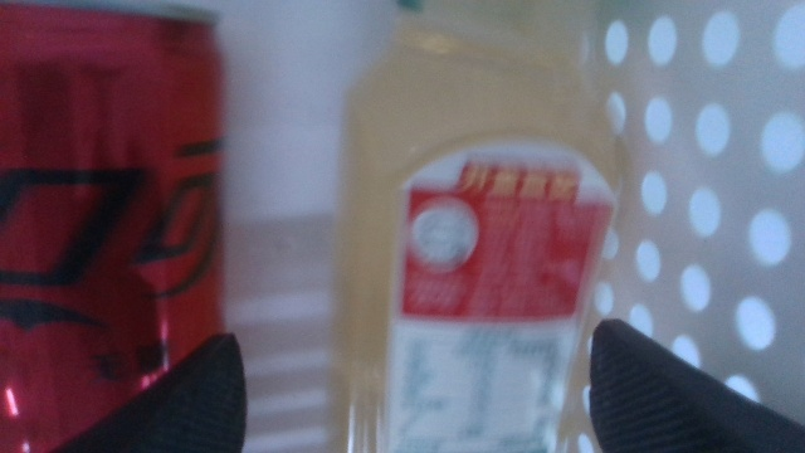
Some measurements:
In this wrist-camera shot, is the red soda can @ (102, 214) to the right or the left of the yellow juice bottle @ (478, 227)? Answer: left
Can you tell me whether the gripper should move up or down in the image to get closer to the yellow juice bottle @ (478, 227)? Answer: up
